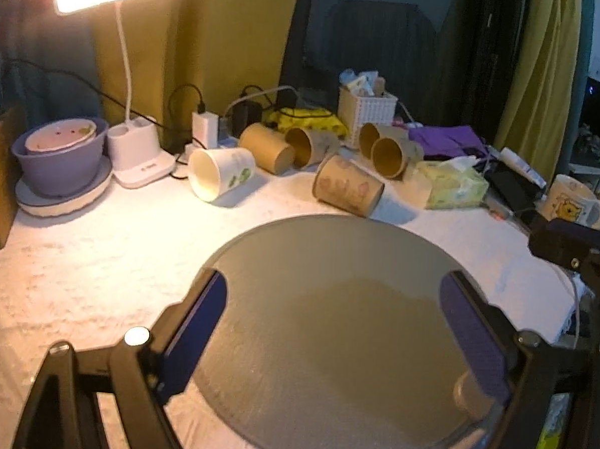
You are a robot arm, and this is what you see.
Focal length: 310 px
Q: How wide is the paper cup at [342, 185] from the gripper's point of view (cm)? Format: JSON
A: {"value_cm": 6}
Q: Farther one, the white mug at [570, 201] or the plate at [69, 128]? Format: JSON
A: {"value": "white mug"}
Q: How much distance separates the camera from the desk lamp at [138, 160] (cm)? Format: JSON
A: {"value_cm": 43}
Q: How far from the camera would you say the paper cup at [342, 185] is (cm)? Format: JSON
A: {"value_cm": 41}
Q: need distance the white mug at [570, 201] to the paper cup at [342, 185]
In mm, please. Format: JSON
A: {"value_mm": 418}
